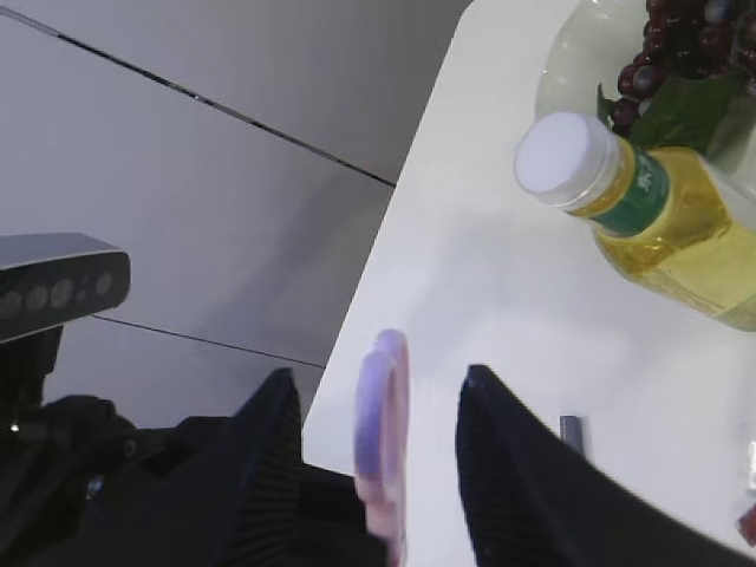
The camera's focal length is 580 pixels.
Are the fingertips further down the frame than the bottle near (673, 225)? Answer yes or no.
Yes

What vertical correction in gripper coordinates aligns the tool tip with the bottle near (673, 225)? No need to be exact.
1 in down

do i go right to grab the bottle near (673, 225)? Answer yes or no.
Yes

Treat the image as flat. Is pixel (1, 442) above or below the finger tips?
Below

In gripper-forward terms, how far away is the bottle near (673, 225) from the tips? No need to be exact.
6 in

